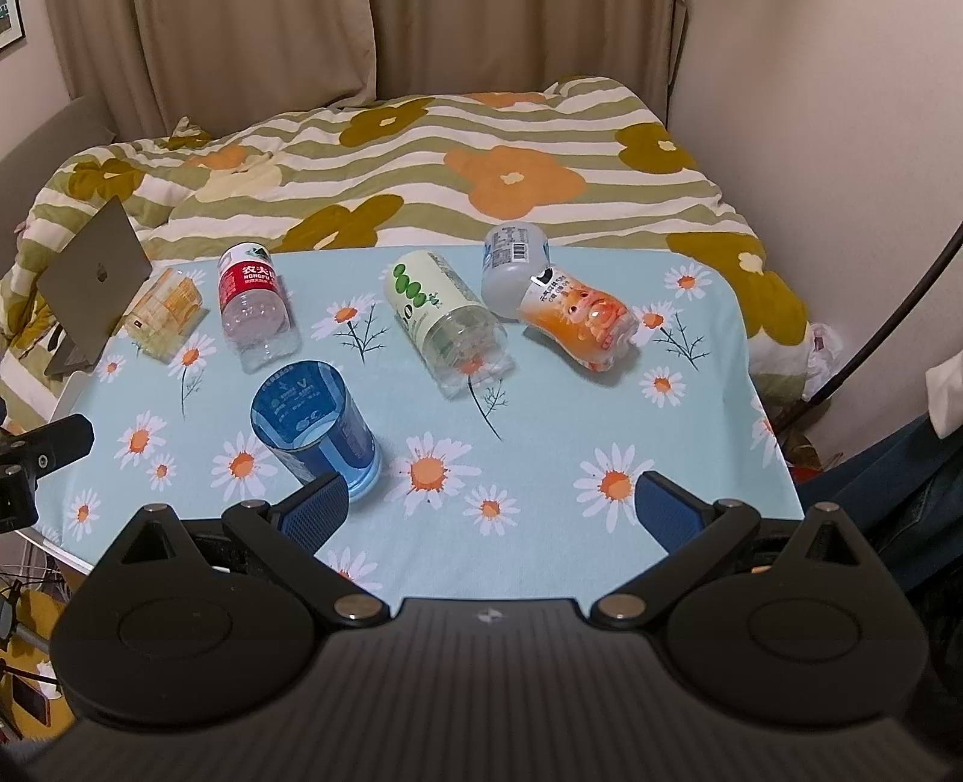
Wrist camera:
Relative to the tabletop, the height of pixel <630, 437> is 0.0 cm.
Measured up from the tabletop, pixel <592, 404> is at 0.0 cm.
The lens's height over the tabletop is 29.2 cm.
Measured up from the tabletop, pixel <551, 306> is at 4.6 cm.
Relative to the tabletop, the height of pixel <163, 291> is 5.5 cm.
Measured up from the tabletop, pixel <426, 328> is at 5.1 cm.
